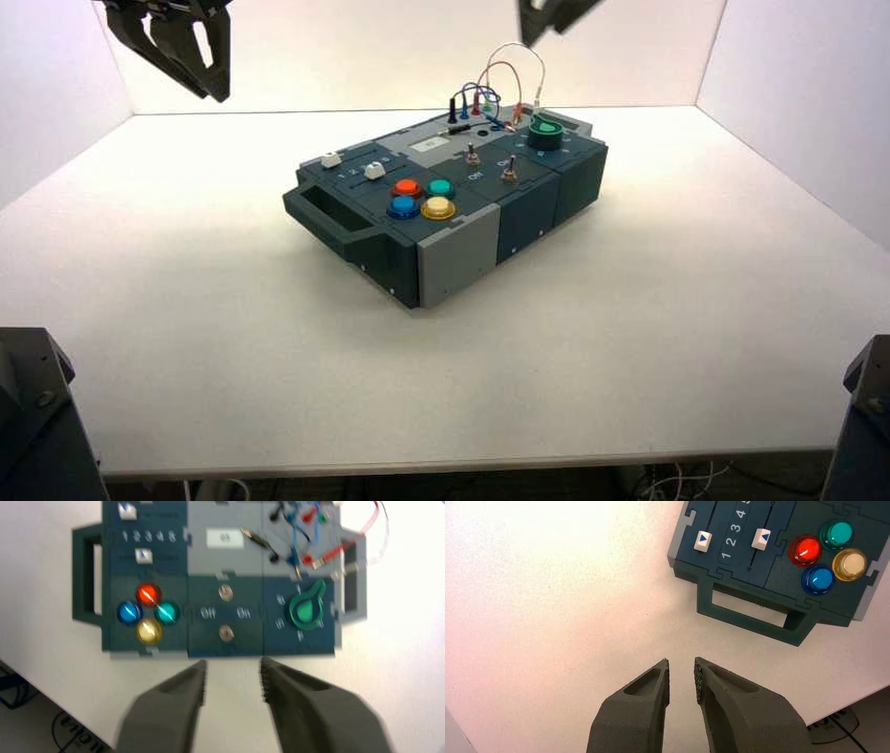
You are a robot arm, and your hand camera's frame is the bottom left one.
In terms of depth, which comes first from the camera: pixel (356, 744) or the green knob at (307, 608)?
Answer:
pixel (356, 744)
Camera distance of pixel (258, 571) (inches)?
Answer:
11.7 inches
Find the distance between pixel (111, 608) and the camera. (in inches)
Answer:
11.3 inches
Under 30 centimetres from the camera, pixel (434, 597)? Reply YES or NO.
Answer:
NO
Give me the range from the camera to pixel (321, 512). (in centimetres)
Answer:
30.0 centimetres
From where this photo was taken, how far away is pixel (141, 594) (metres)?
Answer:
0.280 metres
